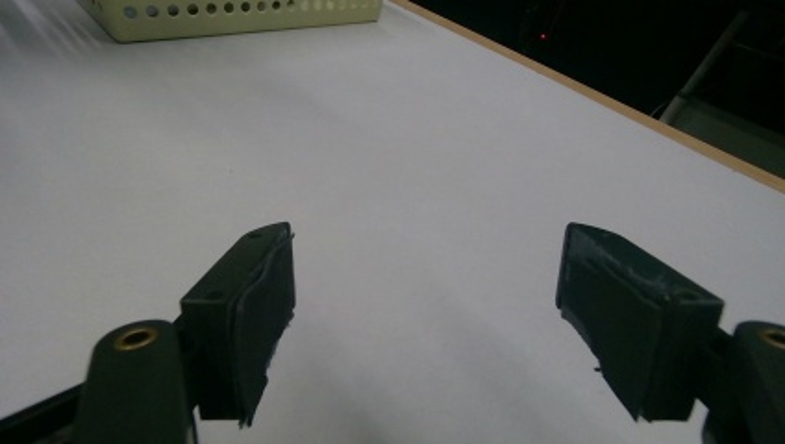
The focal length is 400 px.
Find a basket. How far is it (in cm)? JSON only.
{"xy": [230, 19], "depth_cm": 34.0}
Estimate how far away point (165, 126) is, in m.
0.235
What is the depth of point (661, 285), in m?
0.070
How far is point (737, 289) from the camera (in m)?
0.228
